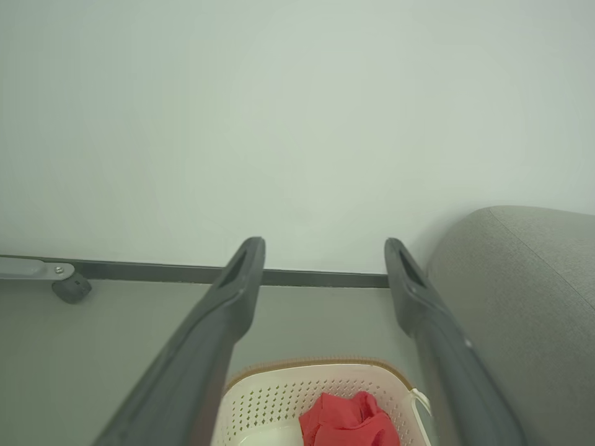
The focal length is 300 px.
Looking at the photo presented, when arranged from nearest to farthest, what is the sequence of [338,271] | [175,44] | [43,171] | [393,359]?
[175,44] → [43,171] → [393,359] → [338,271]

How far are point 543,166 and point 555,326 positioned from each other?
0.393 metres

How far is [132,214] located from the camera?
23.97 inches

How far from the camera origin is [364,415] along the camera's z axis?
0.432m

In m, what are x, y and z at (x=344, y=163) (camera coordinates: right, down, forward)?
(0.096, -0.116, 0.588)

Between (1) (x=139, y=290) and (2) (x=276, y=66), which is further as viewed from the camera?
(1) (x=139, y=290)

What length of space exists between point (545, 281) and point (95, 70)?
768 millimetres

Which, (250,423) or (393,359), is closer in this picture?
(250,423)

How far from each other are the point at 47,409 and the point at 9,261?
11.70 inches

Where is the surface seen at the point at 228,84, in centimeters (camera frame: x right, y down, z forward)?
(-10.7, -21.9, 48.9)

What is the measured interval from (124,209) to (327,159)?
1.320 feet

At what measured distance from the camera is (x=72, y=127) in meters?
0.505

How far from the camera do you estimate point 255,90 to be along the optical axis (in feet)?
1.632

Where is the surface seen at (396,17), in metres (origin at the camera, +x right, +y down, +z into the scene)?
(0.153, -0.316, 0.451)

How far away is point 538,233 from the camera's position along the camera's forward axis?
1.664 feet

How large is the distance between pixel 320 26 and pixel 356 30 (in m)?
0.055

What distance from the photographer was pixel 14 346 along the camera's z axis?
1.741ft

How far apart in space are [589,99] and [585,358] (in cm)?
50.6

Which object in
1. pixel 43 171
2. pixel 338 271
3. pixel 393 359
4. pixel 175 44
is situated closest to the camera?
pixel 175 44

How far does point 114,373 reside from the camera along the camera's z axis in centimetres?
52.4

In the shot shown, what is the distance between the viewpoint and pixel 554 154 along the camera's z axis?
1.982ft

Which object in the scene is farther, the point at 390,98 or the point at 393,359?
the point at 393,359

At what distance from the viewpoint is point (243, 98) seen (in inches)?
19.84
